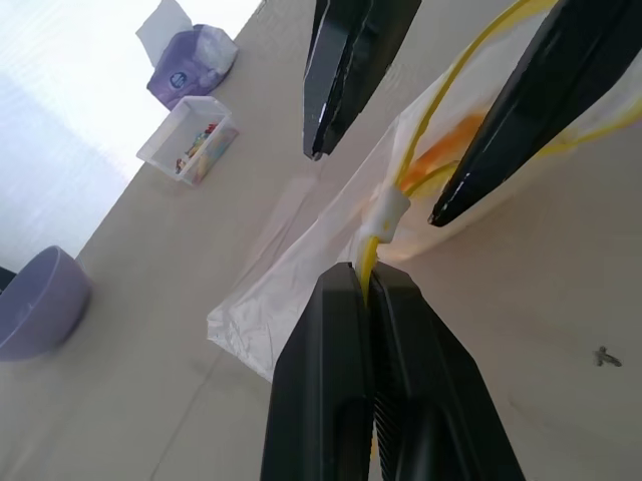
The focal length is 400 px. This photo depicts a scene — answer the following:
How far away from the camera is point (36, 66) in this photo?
68.6 centimetres

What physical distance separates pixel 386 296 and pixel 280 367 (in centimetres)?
2.3

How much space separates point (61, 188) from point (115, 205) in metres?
0.25

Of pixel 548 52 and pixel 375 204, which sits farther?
pixel 375 204

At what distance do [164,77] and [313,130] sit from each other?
1.927ft

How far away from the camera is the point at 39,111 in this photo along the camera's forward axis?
704 millimetres

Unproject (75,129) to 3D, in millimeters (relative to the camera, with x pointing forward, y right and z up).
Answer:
(742, -460, 211)

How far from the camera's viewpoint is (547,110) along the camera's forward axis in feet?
0.25

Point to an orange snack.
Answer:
(455, 139)

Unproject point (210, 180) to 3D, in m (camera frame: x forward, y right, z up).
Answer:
(0.440, -0.122, 0.068)

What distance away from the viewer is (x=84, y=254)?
558mm

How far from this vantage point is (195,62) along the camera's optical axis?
0.58 meters

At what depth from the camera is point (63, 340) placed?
17.54 inches

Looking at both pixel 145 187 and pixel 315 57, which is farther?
pixel 145 187

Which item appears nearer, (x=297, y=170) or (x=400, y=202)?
(x=400, y=202)

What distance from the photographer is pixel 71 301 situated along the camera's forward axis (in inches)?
17.06

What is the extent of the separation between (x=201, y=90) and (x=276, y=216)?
0.38m

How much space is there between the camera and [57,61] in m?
0.70
